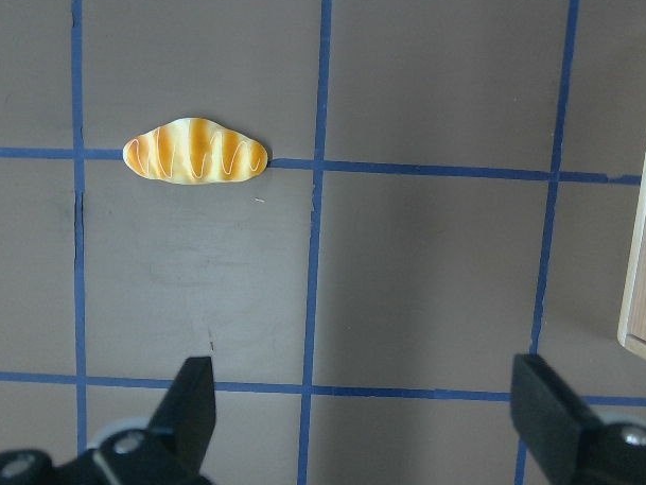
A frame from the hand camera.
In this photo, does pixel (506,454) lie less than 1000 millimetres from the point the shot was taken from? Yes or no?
Yes
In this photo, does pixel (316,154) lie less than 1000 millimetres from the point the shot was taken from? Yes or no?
Yes
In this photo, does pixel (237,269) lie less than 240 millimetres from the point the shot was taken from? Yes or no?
No
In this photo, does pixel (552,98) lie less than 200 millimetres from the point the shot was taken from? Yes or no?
No
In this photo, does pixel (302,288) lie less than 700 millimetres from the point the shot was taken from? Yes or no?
Yes
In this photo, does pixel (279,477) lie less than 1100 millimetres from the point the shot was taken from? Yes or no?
Yes
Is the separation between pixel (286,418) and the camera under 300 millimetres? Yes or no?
No
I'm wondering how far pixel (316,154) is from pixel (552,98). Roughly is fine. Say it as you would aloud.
Two hundred seventeen millimetres
